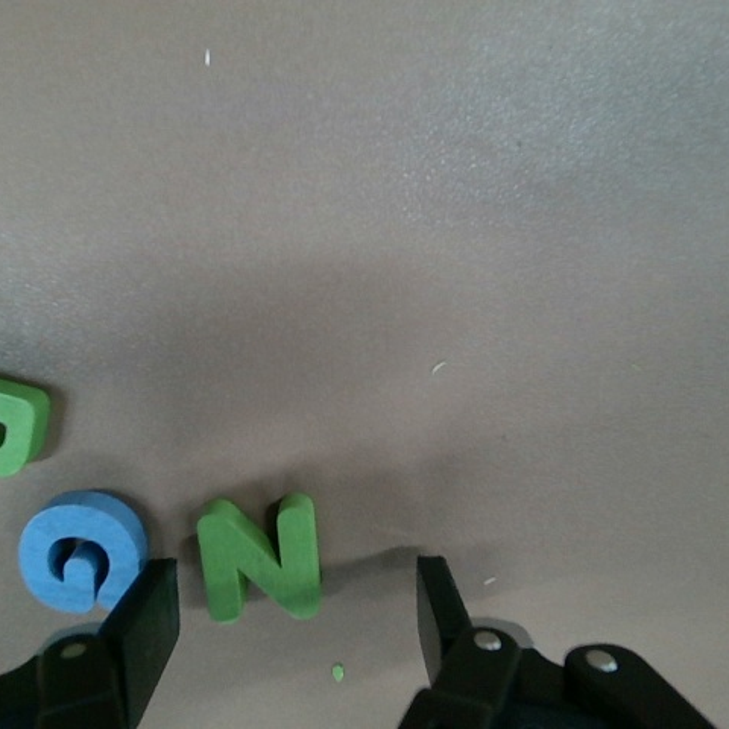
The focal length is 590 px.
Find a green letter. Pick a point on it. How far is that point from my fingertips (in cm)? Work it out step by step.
Where the fingertips would meet: pixel (296, 580), depth: about 16.4 cm
Green letter: pixel (237, 555), depth: about 14.7 cm
Ahead = object depth - fingertip depth = 14.7 - 16.4 = -1.7 cm
Right of the fingertips: about -1.4 cm
Down from the fingertips: about -1.2 cm
Total distance = sqrt(ahead^2 + right^2 + down^2) = sqrt((-1.7)^2 + (-1.4)^2 + (-1.2)^2) = 2.5 cm
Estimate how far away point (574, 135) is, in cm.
13.4
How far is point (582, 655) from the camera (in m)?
0.104
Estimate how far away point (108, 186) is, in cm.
13.7
